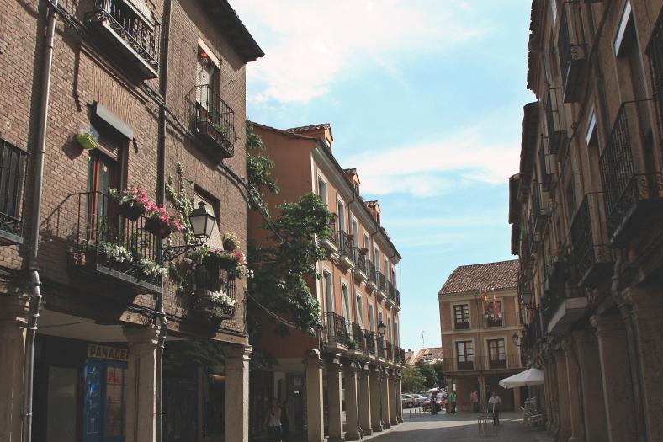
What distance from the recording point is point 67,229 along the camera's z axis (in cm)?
926

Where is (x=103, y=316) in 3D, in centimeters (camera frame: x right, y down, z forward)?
(-337, 142, 1002)

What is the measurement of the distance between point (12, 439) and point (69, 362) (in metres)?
7.30

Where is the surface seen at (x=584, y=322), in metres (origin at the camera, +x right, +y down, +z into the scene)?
(5.59, 2.24, 15.20)

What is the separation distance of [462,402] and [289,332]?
38.1 meters

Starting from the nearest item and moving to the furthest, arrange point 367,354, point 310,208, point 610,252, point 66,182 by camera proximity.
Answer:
point 66,182
point 610,252
point 310,208
point 367,354

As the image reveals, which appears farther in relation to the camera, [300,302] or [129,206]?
[300,302]

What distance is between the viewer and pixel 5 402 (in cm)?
784

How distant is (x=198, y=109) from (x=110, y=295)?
17.8 feet

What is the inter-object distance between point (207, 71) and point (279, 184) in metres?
9.01

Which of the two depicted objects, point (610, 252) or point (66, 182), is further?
point (610, 252)

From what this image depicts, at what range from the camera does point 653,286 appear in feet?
30.2

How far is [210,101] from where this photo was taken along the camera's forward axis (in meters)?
15.0

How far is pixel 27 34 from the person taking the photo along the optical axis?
8746mm

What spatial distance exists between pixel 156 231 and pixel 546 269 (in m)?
17.2

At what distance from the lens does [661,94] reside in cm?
637

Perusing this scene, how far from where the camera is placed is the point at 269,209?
23.4 metres

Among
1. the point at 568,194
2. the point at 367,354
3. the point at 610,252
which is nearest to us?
the point at 610,252

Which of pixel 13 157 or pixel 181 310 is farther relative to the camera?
pixel 181 310

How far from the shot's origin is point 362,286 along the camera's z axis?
104ft

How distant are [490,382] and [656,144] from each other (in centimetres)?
5241

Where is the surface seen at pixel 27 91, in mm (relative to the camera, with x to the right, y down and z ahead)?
(-3880, -1651, 8654)

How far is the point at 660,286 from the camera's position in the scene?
9.17m
